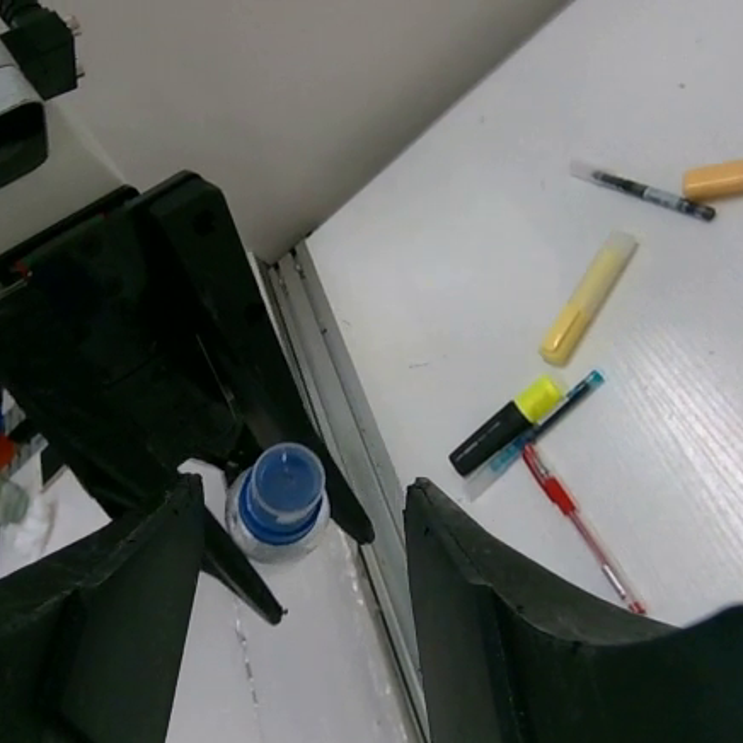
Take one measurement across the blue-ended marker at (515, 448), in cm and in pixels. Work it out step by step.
Real size ≈ 13.9 cm
Endpoints: (469, 491), (600, 372)
Size in the image = √((600 - 469)² + (491 - 372)²) = 177 px
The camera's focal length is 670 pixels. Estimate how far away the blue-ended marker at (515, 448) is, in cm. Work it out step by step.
Depth = focal length · real size / size in the image = 670 · 13.9 / 177 = 52.6 cm
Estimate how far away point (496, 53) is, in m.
0.74
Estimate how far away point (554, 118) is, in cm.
63.6
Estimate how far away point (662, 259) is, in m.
0.52
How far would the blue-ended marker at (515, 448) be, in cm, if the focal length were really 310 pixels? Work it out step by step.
Depth = focal length · real size / size in the image = 310 · 13.9 / 177 = 24.3 cm
